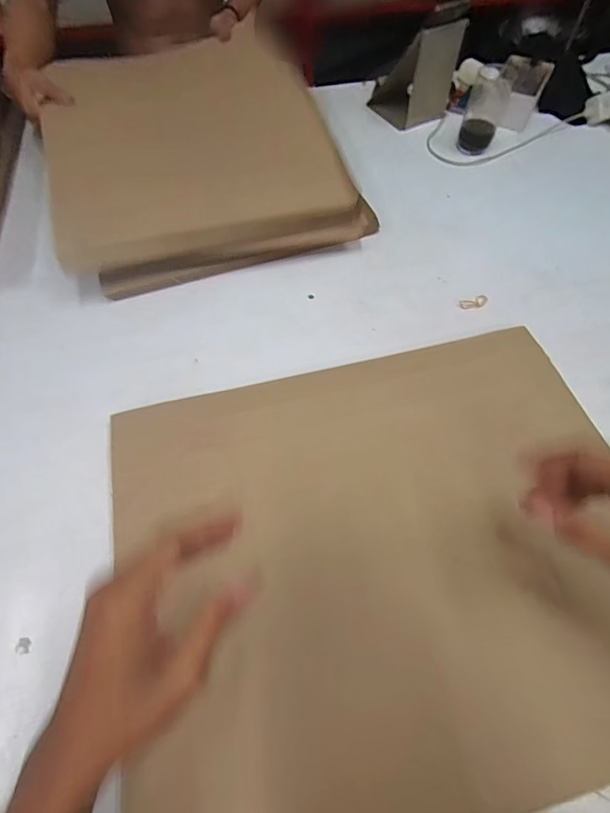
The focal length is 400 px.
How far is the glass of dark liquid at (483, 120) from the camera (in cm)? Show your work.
Edge pixels: (499, 74), (468, 154)
Actual size ≈ 15.7 cm
Size in pixels = √((499 − 468)² + (154 − 74)²) = 86 px
Distance from the camera = focal length × actual size ÷ size in pixels = 400 × 15.7 ÷ 86 = 73.0 cm
